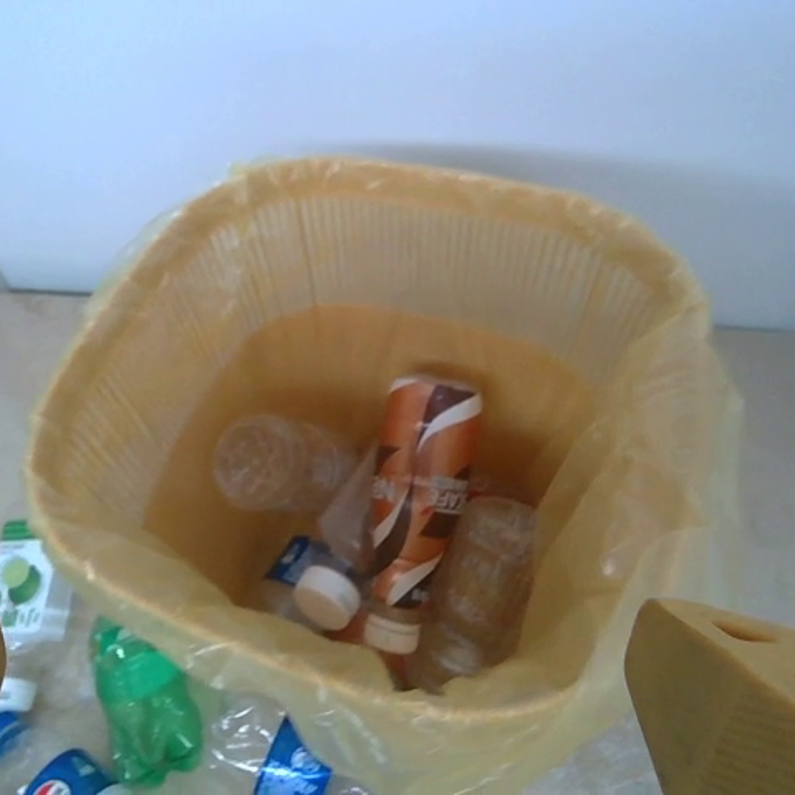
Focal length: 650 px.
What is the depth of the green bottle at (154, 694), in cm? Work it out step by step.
True span ≈ 5.8 cm
Edge pixels: (102, 707), (186, 687)
Span in pixels = √((186 − 102)² + (707 − 687)²) = 86 px
Depth = focal length × true span / span in pixels = 650 × 5.8 / 86 = 43.8 cm
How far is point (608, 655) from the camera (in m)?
0.18
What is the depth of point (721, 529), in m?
0.20
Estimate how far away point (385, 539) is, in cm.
39.1
